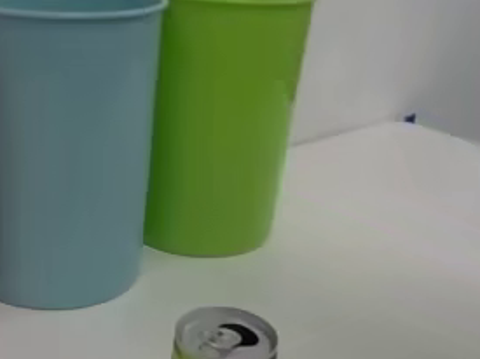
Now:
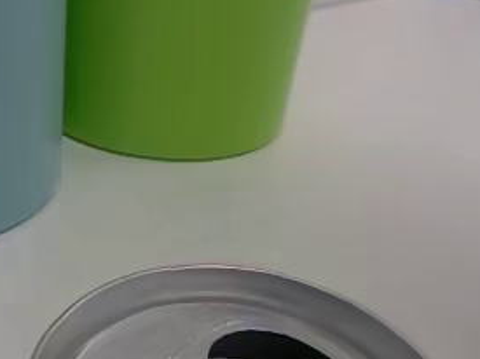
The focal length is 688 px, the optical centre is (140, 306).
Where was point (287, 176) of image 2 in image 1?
[271, 265]
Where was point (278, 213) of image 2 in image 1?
[264, 286]
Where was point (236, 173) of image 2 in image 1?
[242, 264]
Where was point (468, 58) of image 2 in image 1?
[405, 179]
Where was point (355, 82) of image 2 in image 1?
[322, 201]
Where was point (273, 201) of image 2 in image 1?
[262, 279]
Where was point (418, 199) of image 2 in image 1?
[346, 277]
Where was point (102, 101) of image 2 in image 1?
[165, 225]
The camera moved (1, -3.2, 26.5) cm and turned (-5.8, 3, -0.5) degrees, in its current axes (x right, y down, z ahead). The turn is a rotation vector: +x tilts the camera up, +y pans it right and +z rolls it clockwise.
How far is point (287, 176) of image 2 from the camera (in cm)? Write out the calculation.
In image 1: (271, 265)
Lens distortion: small
Corrected for the turn = (271, 265) rotated by (5.8, -3, 0.5) degrees = (236, 196)
Parallax in x = 236 - 287 = -51 px
Pixels from centre = 236 - 140 = 96 px
Depth = (focal length × move right - pixels from centre × move ahead) / parallax = (688 × 1 - 96 × 26.5) / (-51) = (688 - 2544) / (-51) = -1856 / (-51) = 36.4 cm
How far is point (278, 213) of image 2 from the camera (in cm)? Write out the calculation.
In image 1: (264, 286)
Lens distortion: small
Corrected for the turn = (264, 286) rotated by (5.8, -3, 0.5) degrees = (228, 217)
Parallax in x = 228 - 278 = -50 px
Pixels from centre = 228 - 140 = 88 px
Depth = (focal length × move right - pixels from centre × move ahead) / parallax = (688 × 1 - 88 × 26.5) / (-50) = (688 - 2332) / (-50) = -1644 / (-50) = 32.9 cm
